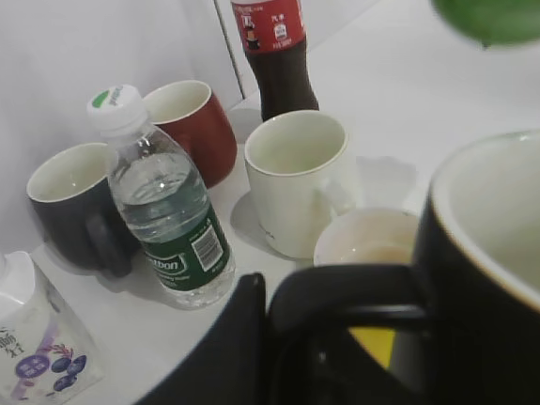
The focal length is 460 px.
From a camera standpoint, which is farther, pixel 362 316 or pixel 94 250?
pixel 94 250

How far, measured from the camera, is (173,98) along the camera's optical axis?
0.473 meters

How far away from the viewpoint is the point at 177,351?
33.1cm

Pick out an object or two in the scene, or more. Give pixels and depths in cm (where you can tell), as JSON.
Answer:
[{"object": "clear water bottle", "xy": [167, 210]}, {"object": "smaller dark mug", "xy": [74, 196], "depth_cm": 35.3}, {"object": "dark red mug", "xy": [196, 127], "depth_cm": 42.6}, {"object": "cola bottle", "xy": [270, 40], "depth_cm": 40.2}]

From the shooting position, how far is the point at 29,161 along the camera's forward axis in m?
0.428

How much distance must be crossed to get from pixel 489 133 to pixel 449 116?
0.154 feet

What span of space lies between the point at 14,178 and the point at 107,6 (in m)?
0.181

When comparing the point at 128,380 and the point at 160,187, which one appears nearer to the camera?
the point at 160,187

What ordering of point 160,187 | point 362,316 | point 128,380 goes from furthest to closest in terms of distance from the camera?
point 128,380, point 160,187, point 362,316

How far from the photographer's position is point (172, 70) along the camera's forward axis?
0.502 metres

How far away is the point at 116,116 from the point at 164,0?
0.263 m

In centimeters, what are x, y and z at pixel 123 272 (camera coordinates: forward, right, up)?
(36.6, -11.5, -5.4)

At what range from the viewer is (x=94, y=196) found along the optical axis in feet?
1.174

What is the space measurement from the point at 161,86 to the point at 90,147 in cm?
12.7

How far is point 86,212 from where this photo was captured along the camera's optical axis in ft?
1.164

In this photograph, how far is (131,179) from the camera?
0.932 ft

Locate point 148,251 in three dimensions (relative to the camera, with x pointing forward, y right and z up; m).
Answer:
(0.317, -0.083, -0.033)

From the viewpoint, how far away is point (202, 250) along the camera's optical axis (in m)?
0.323
